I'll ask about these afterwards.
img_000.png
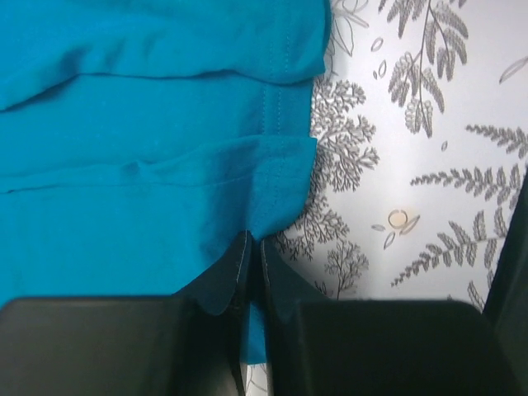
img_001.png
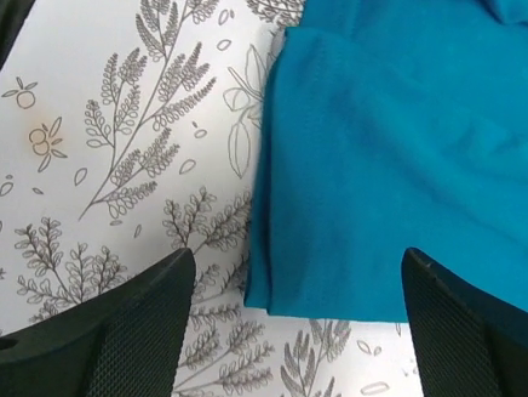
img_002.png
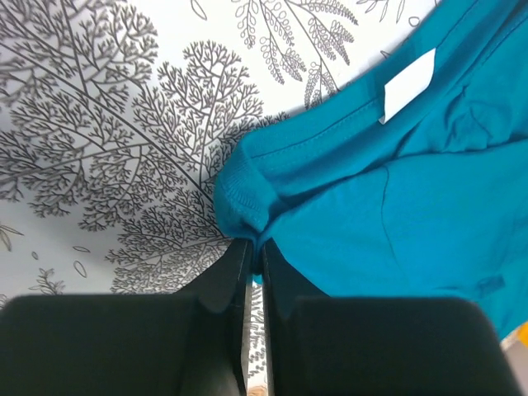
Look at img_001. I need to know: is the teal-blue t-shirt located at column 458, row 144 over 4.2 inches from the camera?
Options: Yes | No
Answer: Yes
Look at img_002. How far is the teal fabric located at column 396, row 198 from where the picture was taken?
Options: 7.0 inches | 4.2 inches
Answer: 7.0 inches
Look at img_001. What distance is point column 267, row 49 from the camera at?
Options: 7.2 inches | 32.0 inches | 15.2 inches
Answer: 7.2 inches
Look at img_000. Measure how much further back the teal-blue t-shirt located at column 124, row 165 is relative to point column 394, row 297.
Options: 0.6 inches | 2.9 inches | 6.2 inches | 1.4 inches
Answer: 1.4 inches
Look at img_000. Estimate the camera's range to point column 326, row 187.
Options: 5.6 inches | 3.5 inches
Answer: 5.6 inches
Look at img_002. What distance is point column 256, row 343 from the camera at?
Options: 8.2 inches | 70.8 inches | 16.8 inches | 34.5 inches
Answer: 8.2 inches
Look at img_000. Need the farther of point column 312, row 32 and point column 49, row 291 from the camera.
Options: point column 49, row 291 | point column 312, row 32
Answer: point column 49, row 291
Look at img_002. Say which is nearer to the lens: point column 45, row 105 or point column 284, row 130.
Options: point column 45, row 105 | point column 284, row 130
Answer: point column 45, row 105
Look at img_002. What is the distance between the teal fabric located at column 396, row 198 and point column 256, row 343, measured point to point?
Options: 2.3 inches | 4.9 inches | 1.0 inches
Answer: 4.9 inches
